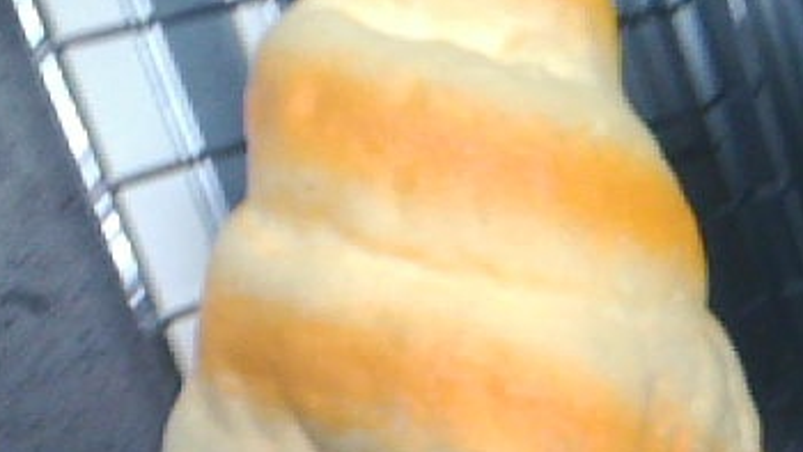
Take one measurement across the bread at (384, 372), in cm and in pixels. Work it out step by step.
True size ≈ 6.6 cm
Edge pixels: (165, 441), (704, 274)
Apparent size = sqrt((704 - 165)^2 + (441 - 274)^2) = 564 px
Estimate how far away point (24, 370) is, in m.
0.24
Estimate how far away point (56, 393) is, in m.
0.24
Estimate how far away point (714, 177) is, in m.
0.34
